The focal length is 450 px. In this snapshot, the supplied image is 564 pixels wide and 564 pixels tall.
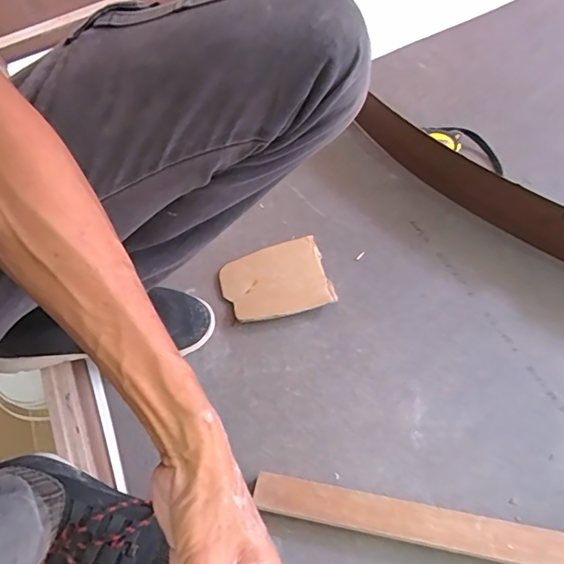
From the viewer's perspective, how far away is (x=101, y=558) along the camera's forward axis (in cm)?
37.6

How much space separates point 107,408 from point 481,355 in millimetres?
451

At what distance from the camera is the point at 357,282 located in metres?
0.60

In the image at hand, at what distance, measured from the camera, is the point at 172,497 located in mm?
284

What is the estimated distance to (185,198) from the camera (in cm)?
36.8

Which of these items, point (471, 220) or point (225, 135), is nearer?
point (225, 135)

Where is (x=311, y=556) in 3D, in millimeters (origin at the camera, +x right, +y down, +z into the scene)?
(29, 268, 443)

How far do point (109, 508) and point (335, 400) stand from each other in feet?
0.83

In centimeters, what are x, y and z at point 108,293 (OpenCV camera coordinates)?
(-10.8, 0.7, 28.2)

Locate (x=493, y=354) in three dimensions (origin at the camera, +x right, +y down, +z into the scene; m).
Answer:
(0.250, 0.085, 0.537)

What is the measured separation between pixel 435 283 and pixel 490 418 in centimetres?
17.8

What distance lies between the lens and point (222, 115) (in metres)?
0.30

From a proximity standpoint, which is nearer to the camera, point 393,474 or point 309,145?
point 309,145

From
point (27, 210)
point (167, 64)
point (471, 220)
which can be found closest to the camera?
point (27, 210)

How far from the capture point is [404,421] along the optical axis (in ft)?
1.64

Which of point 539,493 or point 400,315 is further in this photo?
point 400,315

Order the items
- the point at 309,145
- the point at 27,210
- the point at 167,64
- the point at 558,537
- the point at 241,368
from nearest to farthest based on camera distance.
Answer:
the point at 27,210 → the point at 167,64 → the point at 309,145 → the point at 558,537 → the point at 241,368

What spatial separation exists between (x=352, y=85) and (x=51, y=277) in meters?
0.23

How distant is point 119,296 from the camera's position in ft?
0.93

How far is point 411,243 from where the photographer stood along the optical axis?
25.27 inches

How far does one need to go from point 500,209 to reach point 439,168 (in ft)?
0.35

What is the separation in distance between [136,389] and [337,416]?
282mm

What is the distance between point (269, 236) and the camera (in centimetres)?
65.0
